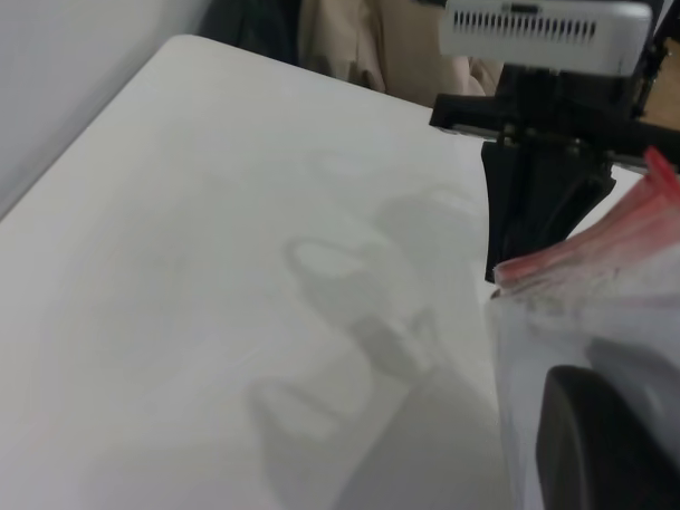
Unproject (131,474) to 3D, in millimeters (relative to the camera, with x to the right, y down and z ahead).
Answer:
(-92, 97, 303)

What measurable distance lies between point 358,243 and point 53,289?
208 mm

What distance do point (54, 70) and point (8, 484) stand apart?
0.966 feet

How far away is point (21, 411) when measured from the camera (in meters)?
0.313

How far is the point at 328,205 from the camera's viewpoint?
524 mm

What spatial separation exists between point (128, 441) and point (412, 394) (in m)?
0.156

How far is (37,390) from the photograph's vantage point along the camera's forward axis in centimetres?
32.5

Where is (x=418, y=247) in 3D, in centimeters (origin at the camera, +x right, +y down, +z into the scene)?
(5.8, -0.6, 50.9)

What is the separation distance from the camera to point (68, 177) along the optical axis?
0.462 m

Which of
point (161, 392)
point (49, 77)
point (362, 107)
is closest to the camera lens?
point (161, 392)

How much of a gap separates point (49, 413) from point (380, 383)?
172 mm

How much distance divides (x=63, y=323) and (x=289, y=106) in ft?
1.134

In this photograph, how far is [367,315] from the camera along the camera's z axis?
0.433 m

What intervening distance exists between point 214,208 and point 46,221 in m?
0.109

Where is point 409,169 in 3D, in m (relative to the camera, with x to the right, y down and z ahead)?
(0.061, -0.077, 0.607)

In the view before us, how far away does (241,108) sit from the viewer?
61.1 centimetres

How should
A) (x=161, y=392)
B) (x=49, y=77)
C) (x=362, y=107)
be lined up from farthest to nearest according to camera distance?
(x=362, y=107) → (x=49, y=77) → (x=161, y=392)

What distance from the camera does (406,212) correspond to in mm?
545

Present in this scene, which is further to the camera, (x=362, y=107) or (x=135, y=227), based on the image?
(x=362, y=107)

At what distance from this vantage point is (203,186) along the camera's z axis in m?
0.499

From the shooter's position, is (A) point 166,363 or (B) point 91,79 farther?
(B) point 91,79

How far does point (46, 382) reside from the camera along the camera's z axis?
330 millimetres

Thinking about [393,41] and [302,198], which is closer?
[302,198]
